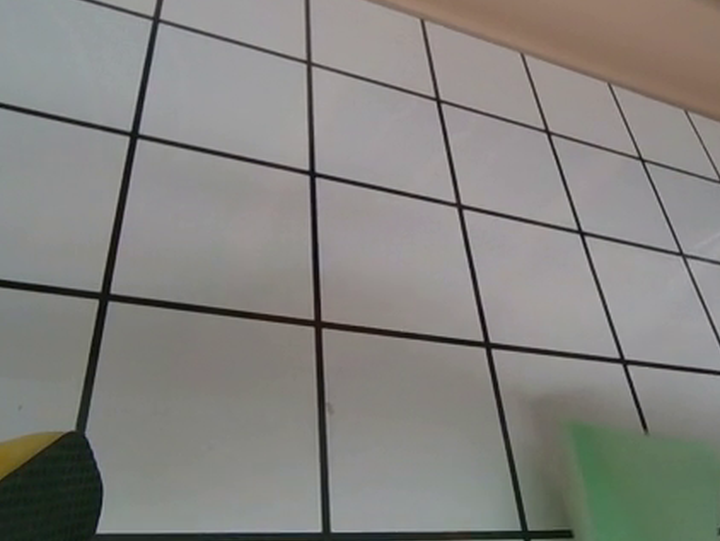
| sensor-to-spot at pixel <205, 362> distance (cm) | 30.9 |
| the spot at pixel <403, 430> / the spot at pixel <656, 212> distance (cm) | 31.4 |
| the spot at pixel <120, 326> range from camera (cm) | 30.4 |
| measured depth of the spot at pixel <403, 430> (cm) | 32.8 |
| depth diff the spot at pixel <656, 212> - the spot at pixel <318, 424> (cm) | 20.7 |
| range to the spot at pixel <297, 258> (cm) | 35.9 |
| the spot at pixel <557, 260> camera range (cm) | 44.1 |
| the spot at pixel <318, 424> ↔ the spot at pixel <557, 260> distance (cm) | 21.1 |
